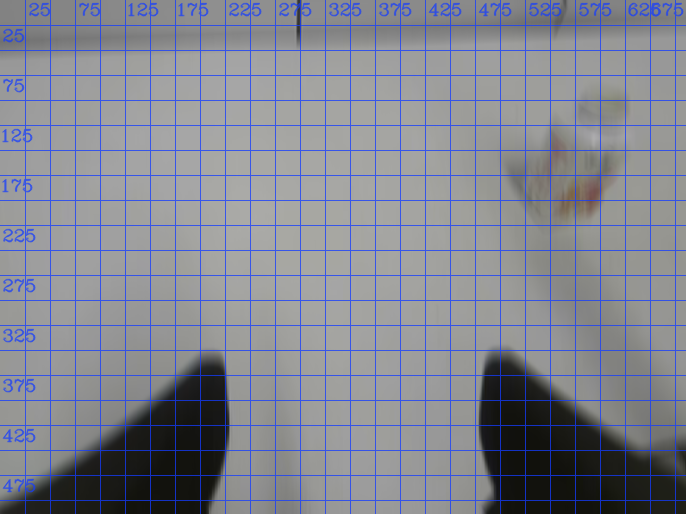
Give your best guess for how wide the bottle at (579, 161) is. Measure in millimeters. 62 millimeters
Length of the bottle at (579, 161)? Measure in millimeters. 117 millimeters
